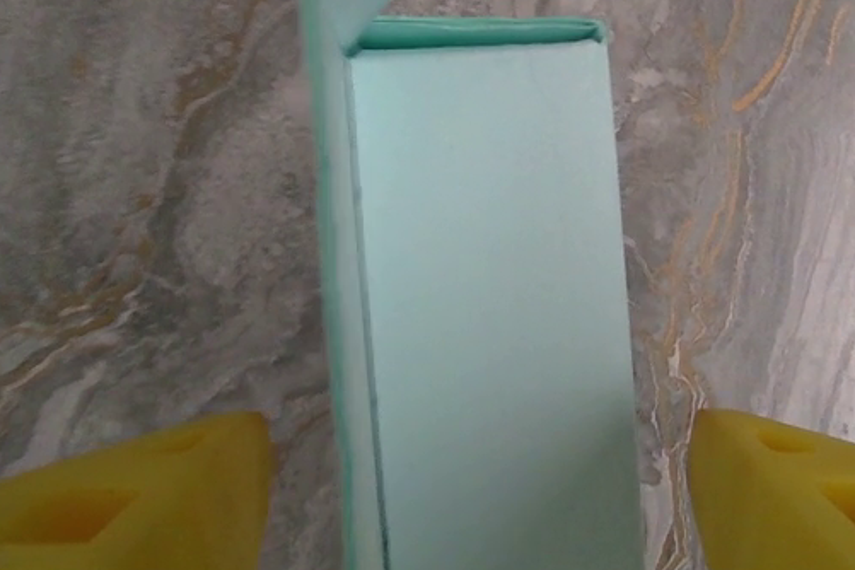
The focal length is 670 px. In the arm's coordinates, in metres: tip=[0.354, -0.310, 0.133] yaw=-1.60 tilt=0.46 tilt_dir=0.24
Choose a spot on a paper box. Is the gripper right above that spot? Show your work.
Paper box: at (485, 337)
Going straight down, the gripper lands at: (481, 439)
Gap right in the picture: about 0.001 m
Gap up in the picture: about 0.015 m
Picture right, in the arm's axes = (cos(yaw), sin(yaw)) = (cos(-1.60), sin(-1.60)) = (-0.029, -1.000)
Picture up, in the arm's axes = (-sin(yaw), cos(yaw)) = (1.000, -0.029)
Move = gap right * picture right + gap up * picture up = 0.001 * (-0.029, -1.000) + 0.015 * (1.000, -0.029) = (0.015, -0.001) m
New position = tip + move = (0.354, -0.310) + (0.015, -0.001) = (0.369, -0.311) m
Length of the move = sqrt(0.015^2 + (-0.001)^2) = 0.015 m
Lined up (within 0.02 m)? 0.015 < 0.02, so yes
